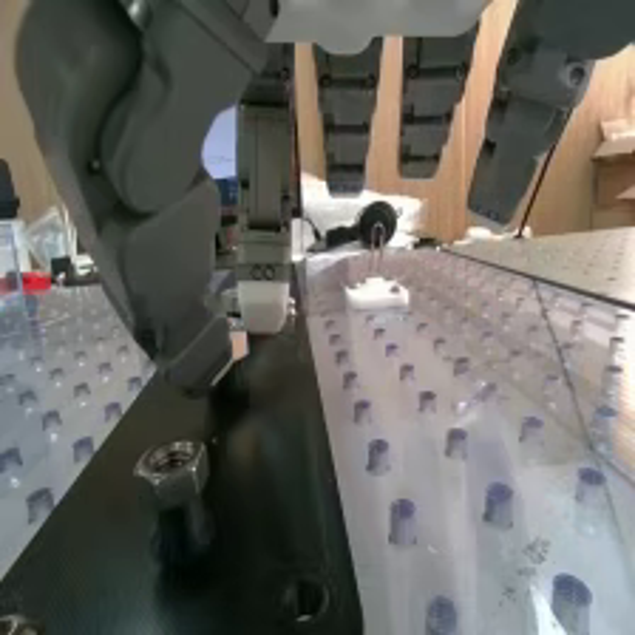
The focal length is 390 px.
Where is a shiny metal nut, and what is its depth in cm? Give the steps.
Position in the image: (177, 471)
Edges: (147, 481), (208, 466)
Span in the image = sqrt((208 - 147)^2 + (481 - 466)^2) = 63 px
Real span: about 1.2 cm
Distance = focal length * real span / span in the image = 390 * 1.2 / 63 = 7.4 cm
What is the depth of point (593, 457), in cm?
10.7
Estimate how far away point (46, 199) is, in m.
2.624
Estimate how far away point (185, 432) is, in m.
0.122
